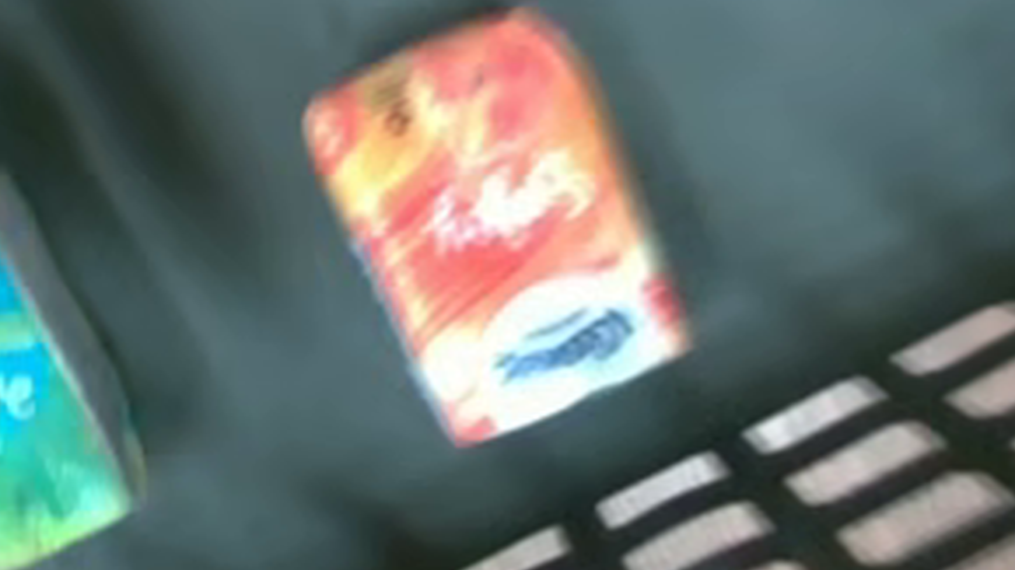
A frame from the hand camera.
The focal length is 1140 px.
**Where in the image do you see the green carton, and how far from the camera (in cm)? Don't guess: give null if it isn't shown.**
(x=12, y=421), 22.0 cm

